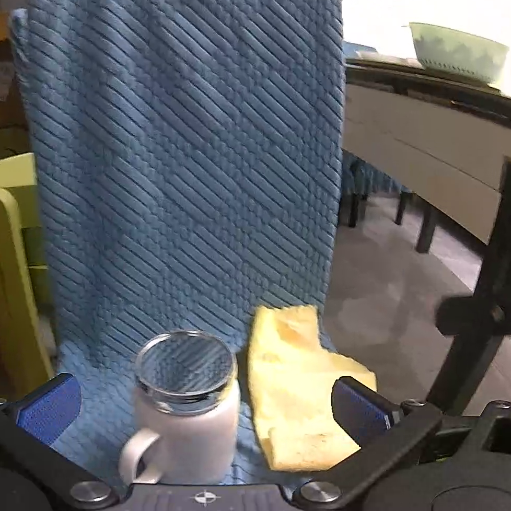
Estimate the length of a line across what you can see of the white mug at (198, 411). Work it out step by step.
Real size ≈ 7.7 cm
Endpoints: (134, 405), (238, 415)
Size in the image = √((238 − 134)² + (415 − 405)²) = 104 px
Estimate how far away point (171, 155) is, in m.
0.388
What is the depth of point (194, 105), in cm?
36.8
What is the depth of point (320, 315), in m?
0.498
